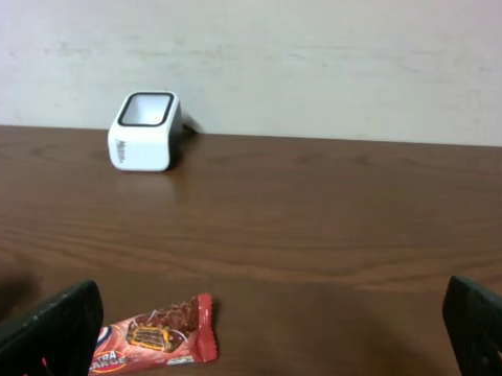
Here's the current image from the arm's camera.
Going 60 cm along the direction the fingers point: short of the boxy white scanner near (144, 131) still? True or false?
false
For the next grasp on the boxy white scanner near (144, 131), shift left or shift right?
left
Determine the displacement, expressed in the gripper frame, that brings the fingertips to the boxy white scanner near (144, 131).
left by 17.4 cm / down by 5.3 cm / forward by 38.7 cm
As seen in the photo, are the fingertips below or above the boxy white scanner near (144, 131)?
below
